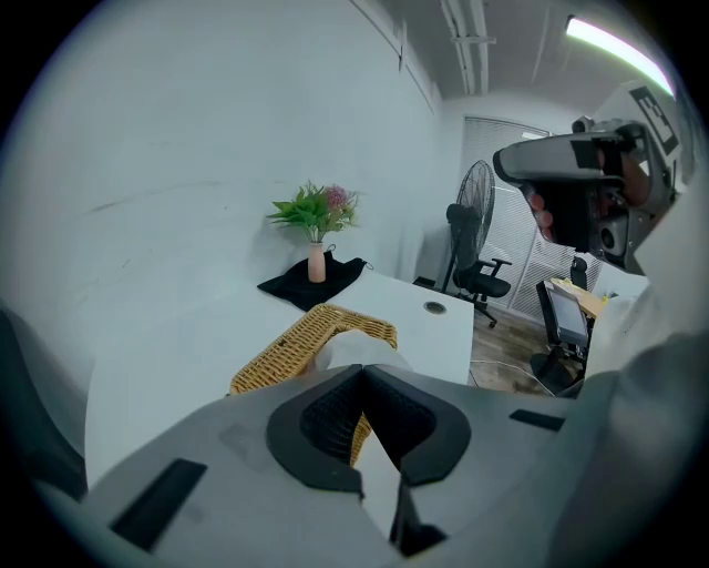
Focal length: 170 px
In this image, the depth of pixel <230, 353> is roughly 10.2 inches.
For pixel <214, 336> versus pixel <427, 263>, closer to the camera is pixel <214, 336>.
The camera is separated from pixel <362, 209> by 32.4 inches.
